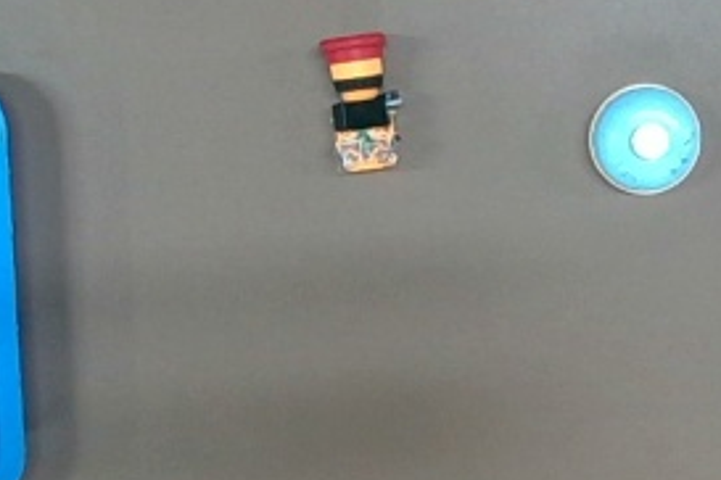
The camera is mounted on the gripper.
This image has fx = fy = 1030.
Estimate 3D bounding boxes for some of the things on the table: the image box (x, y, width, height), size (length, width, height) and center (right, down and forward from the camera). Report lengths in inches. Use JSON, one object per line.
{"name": "light blue round lid", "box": [589, 84, 111, 111], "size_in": [2.3, 2.2, 1.5], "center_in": [6.2, -2.2, 22.1]}

